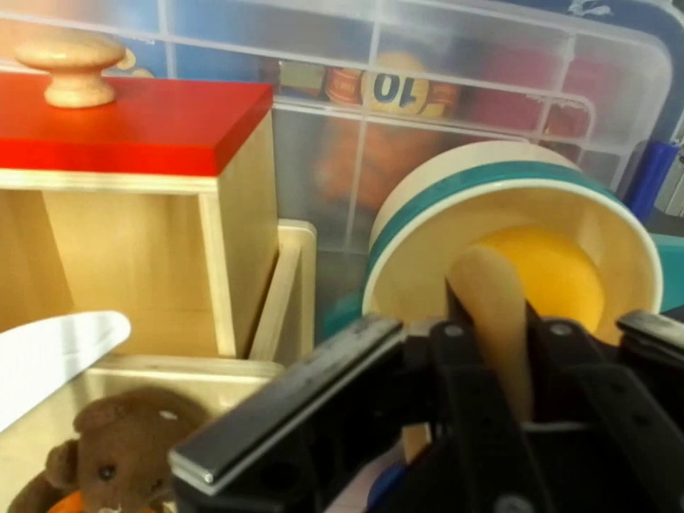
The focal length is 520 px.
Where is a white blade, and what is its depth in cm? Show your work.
Position in the image: (32, 373)
Endpoints: (3, 333), (48, 395)
Span in the image = √((48 - 3)² + (395 - 333)²) = 77 px
Physical span ≈ 2.4 cm
Distance from the camera = focal length · physical span / span in the image = 520 · 2.4 / 77 = 16.2 cm
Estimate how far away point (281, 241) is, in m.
0.264
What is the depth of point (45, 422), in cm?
17.6
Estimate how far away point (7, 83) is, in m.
0.195
